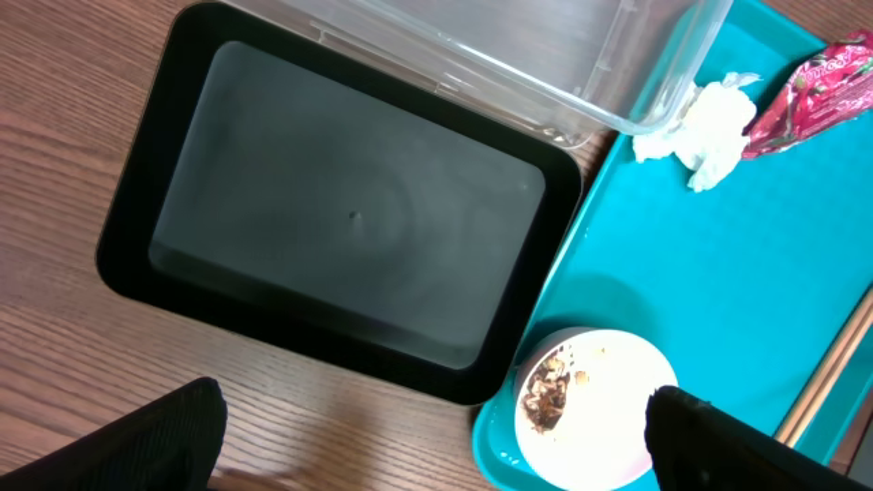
sideways and up-down gripper shift to the tissue located at (701, 135) (mm; use signs: + is right and up) ... (187, 6)
the black tray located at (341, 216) left/right of gripper ... left
end effector advance needed to reach the black tray (mm) ... 222
end effector advance needed to reach the tissue located at (701, 135) (mm) ... 246
